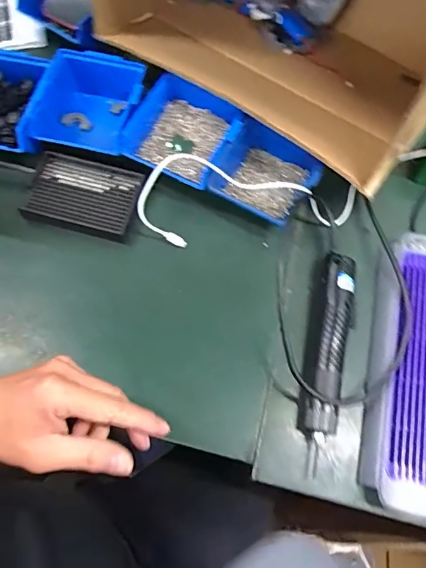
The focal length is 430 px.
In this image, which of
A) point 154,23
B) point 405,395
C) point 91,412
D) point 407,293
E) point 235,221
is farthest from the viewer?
point 154,23

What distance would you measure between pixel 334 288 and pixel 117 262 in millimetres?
261

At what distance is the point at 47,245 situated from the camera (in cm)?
53.6

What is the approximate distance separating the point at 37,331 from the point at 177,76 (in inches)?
14.18

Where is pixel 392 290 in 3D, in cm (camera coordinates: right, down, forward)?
(20.5, 0.7, 49.3)

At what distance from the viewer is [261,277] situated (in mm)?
532

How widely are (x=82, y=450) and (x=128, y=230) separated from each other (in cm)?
28.2

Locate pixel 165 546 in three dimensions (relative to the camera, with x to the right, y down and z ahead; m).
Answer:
(-0.066, 0.367, 0.602)

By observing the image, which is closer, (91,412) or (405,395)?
(91,412)

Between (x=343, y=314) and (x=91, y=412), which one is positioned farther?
(x=343, y=314)

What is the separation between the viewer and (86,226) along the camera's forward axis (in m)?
0.540

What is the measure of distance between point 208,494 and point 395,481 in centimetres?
31.1

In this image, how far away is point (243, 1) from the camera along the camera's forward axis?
0.633 meters

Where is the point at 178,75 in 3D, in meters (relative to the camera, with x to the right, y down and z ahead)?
(-0.043, -0.262, 0.542)

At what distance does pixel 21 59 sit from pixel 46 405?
1.596 feet

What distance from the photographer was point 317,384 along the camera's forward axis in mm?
447

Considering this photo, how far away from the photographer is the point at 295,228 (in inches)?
21.68

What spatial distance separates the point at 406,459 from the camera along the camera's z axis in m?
0.428

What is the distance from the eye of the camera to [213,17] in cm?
64.2

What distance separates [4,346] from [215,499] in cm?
36.9

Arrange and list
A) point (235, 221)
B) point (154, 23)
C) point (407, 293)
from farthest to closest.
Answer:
point (154, 23) → point (235, 221) → point (407, 293)

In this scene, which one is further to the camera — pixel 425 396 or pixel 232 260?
pixel 232 260

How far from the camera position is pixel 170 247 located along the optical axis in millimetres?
538
